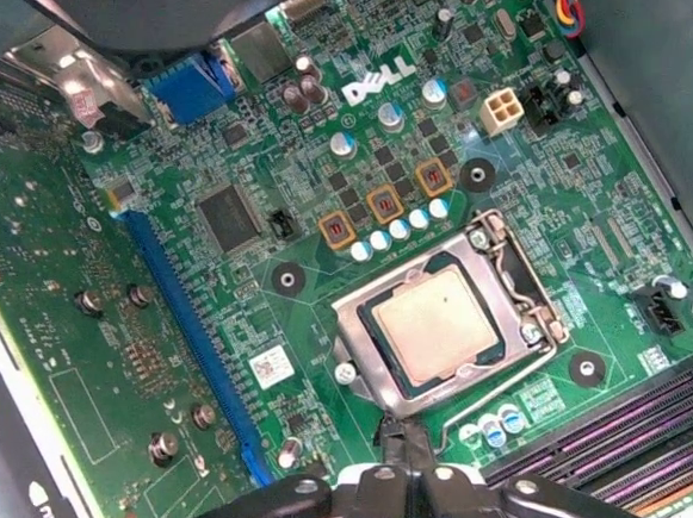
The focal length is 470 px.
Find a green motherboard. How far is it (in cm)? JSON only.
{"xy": [568, 185], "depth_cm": 16.3}
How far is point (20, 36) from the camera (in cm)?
13.1
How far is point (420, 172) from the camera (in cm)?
15.9
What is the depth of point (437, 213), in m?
0.157
